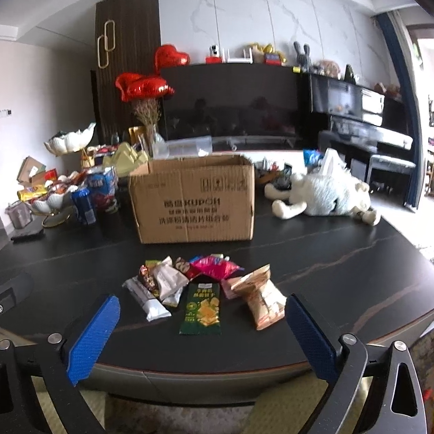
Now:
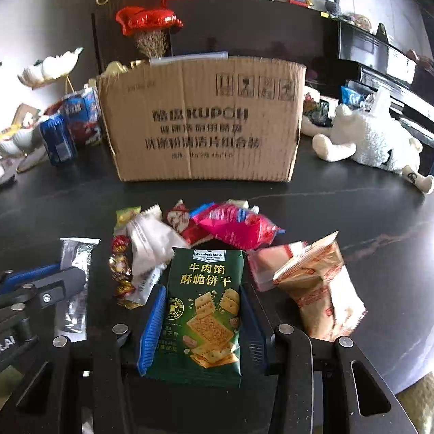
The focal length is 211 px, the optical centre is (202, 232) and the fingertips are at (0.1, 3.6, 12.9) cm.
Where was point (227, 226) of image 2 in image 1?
[209, 267]
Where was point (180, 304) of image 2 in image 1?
[194, 304]
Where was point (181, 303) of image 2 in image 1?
[195, 303]
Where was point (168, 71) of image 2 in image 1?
[173, 177]
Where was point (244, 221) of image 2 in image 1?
[218, 263]
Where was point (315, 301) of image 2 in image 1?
[254, 298]
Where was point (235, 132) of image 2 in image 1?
[213, 212]
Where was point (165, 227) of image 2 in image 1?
[175, 271]
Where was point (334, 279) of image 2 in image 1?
[262, 286]
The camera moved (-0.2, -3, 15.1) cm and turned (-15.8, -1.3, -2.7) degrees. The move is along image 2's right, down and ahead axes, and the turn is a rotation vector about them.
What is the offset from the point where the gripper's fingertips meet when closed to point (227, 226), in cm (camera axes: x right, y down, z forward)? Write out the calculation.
Same point in image 1: (209, 267)
Lens distortion: small
With the camera's turn undone = (209, 267) rotated by (15.8, 1.3, 2.7) degrees = (213, 209)
Disparity in y = 209 - 226 = -17 px
Pixels from centre = 209 - 232 = -23 px
Depth = (focal length · move down - pixels from centre · move ahead) / disparity = (211 · (-3) - (-23) · 15.1) / (-17) = (-633 - (-347.3)) / (-17) = -285.7 / (-17) = 16.8 cm
Right of the camera = (x - centre x) · depth / focal length = (227 - 202) · 16.8 / 211 = 2.0 cm
Down from the camera = (y - centre y) · depth / focal length = (226 - 232) · 16.8 / 211 = -0.5 cm
Offset = (right, down, depth) - fingertips = (2.0, -0.5, 16.8) - (0.1, 3.6, 12.9) = (1.9, -4.1, 3.9) cm
If I closed now, would that point be between the fingertips? no
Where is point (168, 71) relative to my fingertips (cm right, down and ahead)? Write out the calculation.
Same point in image 1: (173, 177)
Lens distortion: too large to triangulate
Estimated depth ≈ 15.9 cm
Right of the camera ≈ -3.2 cm
Down from the camera ≈ -15.6 cm
Offset = (right, down, depth) - fingertips = (-3.2, -15.6, 15.9) - (0.1, 3.6, 12.9) = (-3.3, -19.2, 3.0) cm
If I closed now, would that point be between the fingertips? no
